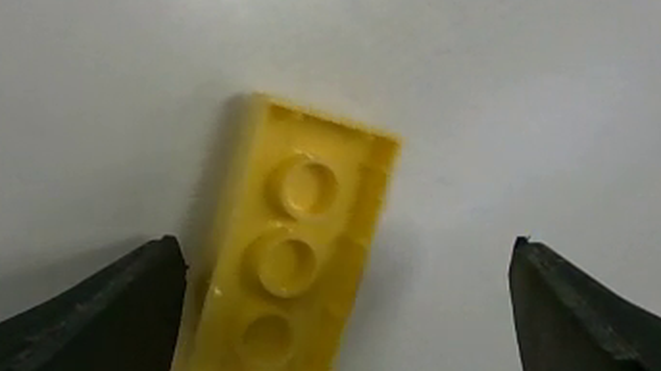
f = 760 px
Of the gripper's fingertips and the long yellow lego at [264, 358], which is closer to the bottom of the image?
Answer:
the long yellow lego at [264, 358]
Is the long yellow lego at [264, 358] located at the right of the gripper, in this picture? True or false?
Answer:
false
